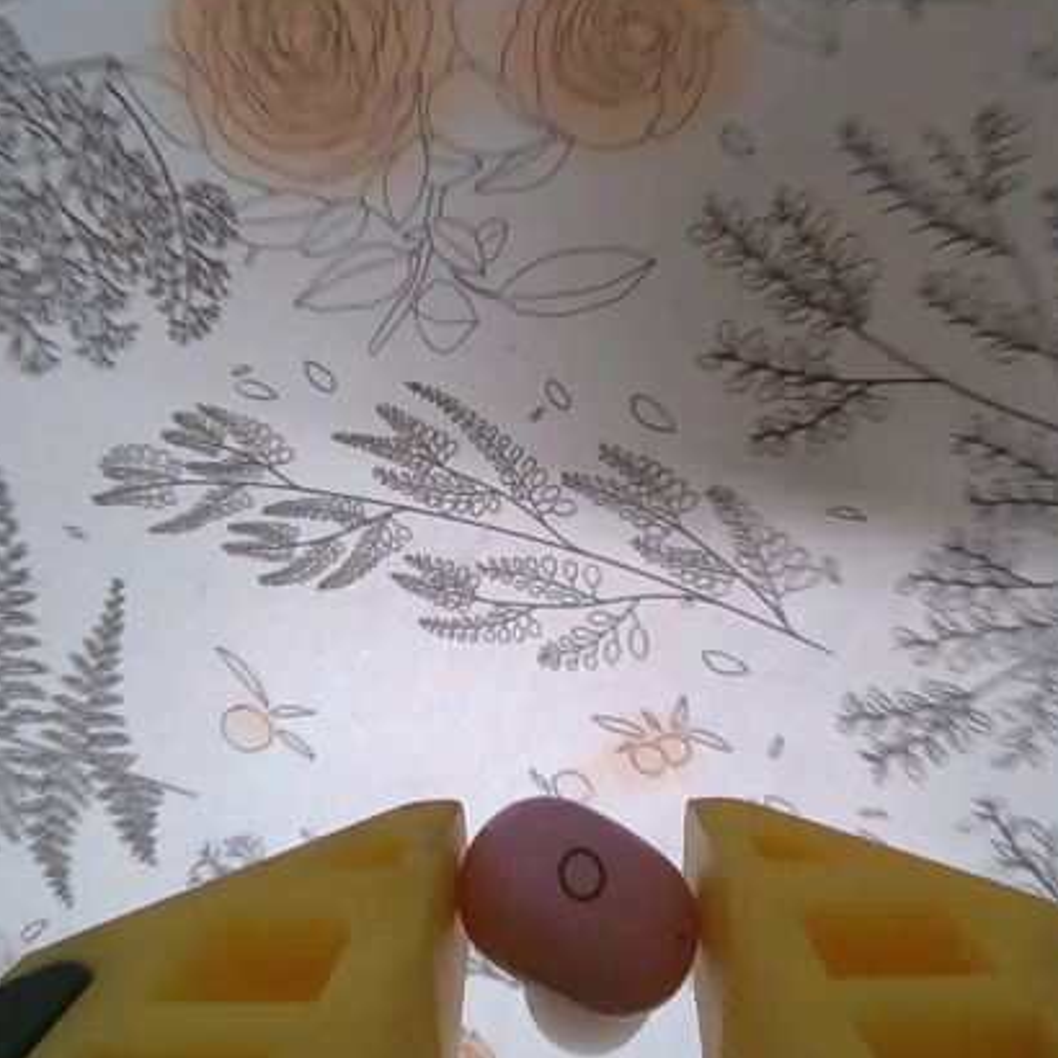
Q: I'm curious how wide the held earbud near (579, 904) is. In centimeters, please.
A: About 2.1 cm, judging by the image.
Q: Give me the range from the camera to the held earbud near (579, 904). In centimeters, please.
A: Approximately 8.3 cm.
